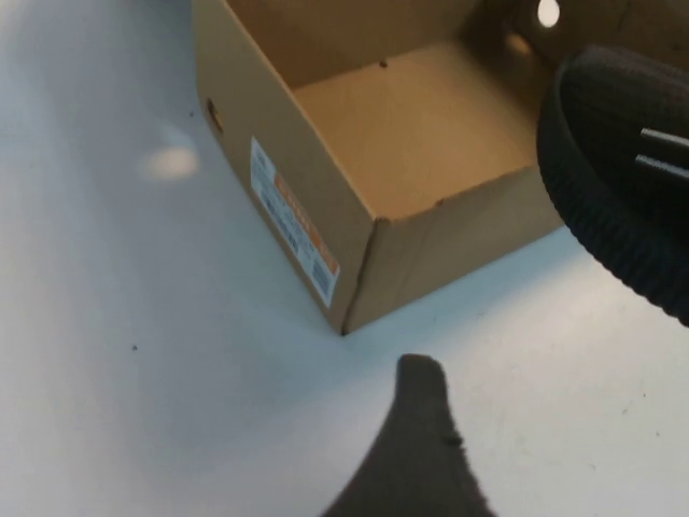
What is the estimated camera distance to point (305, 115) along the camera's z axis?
0.333 meters

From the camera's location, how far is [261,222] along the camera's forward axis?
0.460 metres

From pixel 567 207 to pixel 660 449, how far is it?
0.242m

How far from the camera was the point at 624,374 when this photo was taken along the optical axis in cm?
44.9

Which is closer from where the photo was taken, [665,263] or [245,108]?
[665,263]

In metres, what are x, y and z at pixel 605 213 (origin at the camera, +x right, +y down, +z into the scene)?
(0.100, -0.022, 0.248)

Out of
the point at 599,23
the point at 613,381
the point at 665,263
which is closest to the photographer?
the point at 665,263

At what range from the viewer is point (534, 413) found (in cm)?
42.0

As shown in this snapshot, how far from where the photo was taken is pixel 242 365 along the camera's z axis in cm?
40.2

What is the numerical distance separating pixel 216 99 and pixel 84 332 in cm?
17.0

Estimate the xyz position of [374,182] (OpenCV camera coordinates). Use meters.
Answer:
(0.025, -0.067, 0.487)

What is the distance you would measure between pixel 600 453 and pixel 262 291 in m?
0.238

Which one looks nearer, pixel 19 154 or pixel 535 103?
pixel 19 154

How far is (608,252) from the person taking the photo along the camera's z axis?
0.247 meters

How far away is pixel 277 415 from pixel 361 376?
0.193ft

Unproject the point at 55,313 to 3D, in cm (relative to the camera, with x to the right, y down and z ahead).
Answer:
(-17.3, 2.5, 39.9)

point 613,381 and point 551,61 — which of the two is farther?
point 551,61

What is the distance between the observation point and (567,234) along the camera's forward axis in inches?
19.97

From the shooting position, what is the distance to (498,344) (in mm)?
443

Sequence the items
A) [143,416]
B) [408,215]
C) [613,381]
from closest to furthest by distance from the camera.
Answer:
[408,215], [143,416], [613,381]

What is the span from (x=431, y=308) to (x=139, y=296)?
7.57 inches

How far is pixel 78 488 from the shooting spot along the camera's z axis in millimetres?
351
